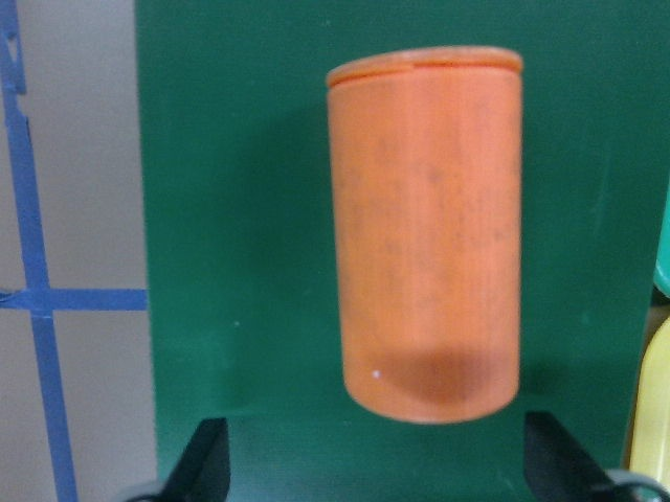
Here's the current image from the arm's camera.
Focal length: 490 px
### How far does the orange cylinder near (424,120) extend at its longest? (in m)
roughly 0.089 metres

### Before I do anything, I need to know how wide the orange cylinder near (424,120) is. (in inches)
roughly 1.8 inches

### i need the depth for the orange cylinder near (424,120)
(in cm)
roughly 10.8 centimetres

